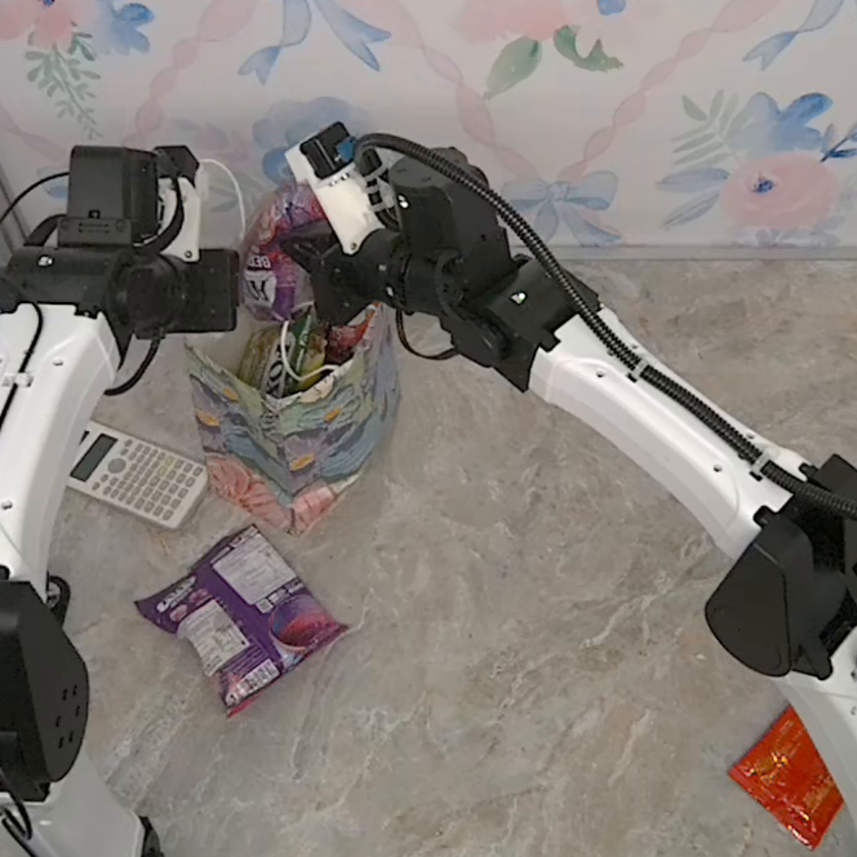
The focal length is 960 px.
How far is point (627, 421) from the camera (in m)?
0.614
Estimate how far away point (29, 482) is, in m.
0.493
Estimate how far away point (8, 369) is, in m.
0.536
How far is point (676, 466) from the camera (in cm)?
60.0
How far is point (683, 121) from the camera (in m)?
1.123
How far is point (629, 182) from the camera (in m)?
1.192
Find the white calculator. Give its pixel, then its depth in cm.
(159, 484), 99.8 cm
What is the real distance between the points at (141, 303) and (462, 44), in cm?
57.2
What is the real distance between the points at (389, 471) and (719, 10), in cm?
60.1
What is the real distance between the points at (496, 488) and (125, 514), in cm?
38.4
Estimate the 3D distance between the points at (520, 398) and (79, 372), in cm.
62.7
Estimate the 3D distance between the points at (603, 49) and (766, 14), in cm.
17.2
